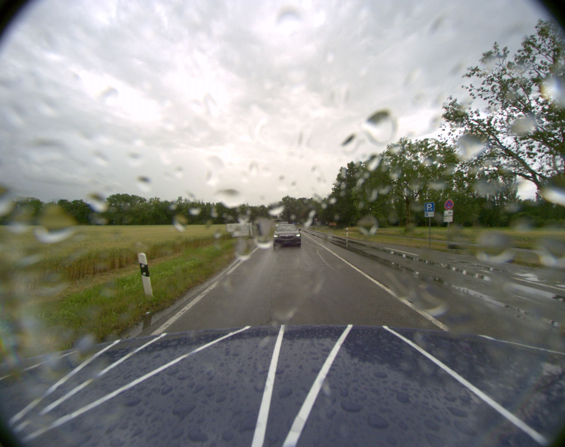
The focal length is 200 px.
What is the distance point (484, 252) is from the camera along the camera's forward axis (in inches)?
450

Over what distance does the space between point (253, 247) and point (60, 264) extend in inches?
368

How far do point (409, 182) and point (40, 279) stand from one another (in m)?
30.3

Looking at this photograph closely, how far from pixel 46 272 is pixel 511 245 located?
967 inches

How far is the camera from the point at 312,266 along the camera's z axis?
7.58 meters

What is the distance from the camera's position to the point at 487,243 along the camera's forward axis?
1543 centimetres

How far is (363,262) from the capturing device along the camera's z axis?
8.18 metres

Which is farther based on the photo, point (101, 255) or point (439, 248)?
point (439, 248)

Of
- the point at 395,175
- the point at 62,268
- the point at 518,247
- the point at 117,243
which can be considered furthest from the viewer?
the point at 395,175

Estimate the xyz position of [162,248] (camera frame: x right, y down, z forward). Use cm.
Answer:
(-701, 134, 1146)

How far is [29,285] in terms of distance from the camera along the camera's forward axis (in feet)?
18.4

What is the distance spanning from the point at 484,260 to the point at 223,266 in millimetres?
11591

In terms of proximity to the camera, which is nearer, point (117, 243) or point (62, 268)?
point (62, 268)

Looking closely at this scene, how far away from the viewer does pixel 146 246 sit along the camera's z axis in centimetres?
1040

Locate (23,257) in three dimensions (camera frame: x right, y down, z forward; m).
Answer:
(-8.61, 1.05, 6.57)

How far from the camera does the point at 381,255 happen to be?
10067mm

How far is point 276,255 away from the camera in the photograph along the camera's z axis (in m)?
10.3

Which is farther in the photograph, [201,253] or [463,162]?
[463,162]

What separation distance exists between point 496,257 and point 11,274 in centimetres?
1843

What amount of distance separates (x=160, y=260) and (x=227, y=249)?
3.83 m

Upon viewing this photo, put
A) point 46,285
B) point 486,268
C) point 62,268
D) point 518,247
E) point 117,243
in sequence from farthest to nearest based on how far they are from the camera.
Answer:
point 518,247, point 117,243, point 486,268, point 62,268, point 46,285

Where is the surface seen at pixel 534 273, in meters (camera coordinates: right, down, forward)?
(8.52, 1.62, 6.74)

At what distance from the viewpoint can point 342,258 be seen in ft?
29.3
